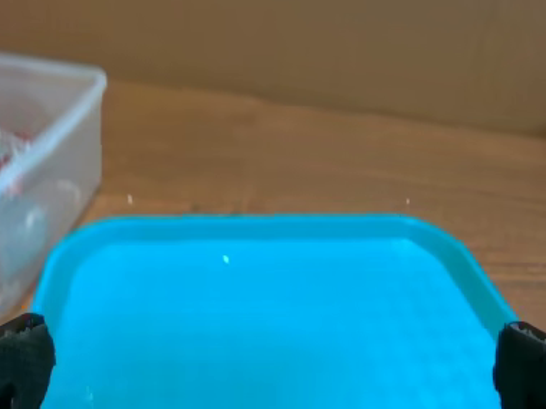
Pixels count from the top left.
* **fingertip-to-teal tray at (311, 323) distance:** 8.5 inches
